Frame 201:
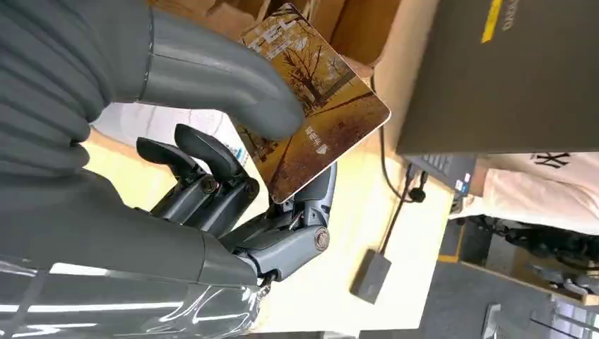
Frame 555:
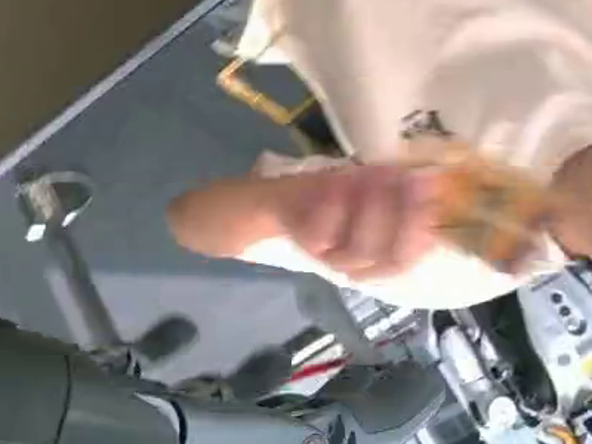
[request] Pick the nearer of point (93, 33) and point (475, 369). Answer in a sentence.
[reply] From the camera's viewpoint, the closer of point (93, 33) and point (475, 369) is point (93, 33).
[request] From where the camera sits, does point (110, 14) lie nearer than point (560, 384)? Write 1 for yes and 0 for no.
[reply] 1
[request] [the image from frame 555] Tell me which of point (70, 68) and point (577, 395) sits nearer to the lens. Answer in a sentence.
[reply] Comparing point (70, 68) and point (577, 395), the smaller distance from the camera belongs to point (70, 68).
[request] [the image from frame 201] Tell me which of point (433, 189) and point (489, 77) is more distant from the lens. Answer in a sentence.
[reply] Of the pair point (433, 189) and point (489, 77), the one farther out is point (433, 189).
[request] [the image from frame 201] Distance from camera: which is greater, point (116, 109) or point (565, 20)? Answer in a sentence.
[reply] From the camera's viewpoint, the farther of point (116, 109) and point (565, 20) is point (565, 20).
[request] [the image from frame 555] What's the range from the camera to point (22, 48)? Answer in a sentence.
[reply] The picture puts point (22, 48) at a depth of 8.3 inches.
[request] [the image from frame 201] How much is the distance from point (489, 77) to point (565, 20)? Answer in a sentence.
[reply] A string stretched from point (489, 77) to point (565, 20) would measure 3.0 inches.
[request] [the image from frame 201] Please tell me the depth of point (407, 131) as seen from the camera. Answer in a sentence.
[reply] From the lens, point (407, 131) is about 17.7 inches away.
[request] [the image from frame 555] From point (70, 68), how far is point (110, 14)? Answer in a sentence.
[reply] From point (70, 68) to point (110, 14) it is 0.8 inches.
